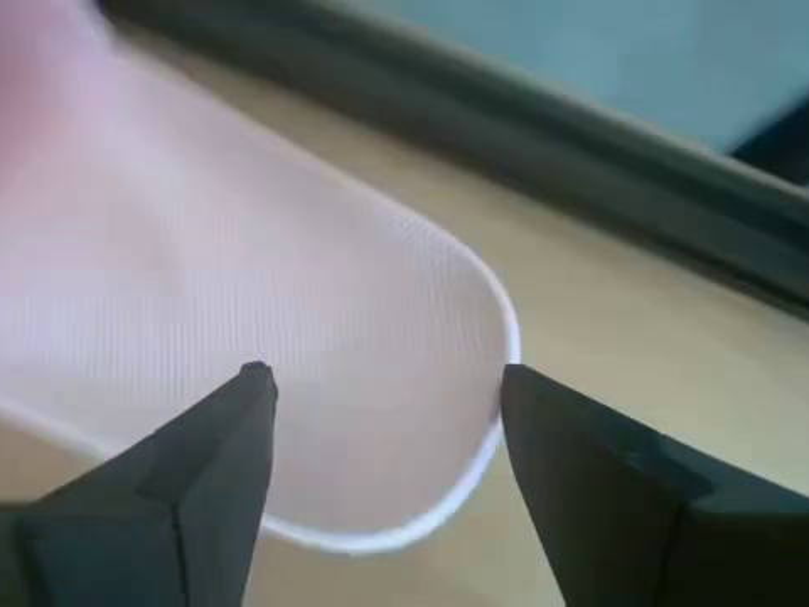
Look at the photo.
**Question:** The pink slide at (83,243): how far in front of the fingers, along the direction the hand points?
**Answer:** 4.1cm.

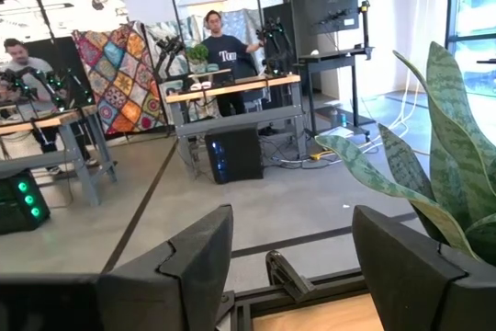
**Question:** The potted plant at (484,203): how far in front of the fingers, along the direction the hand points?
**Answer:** 5.3cm.

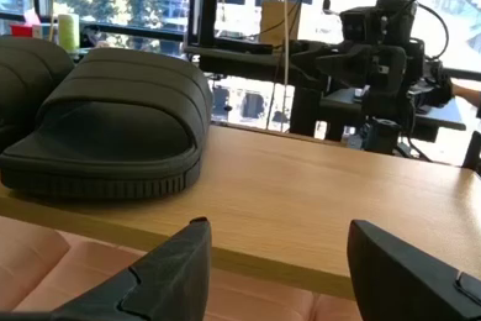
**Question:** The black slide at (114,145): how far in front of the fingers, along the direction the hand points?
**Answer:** 12.0cm.

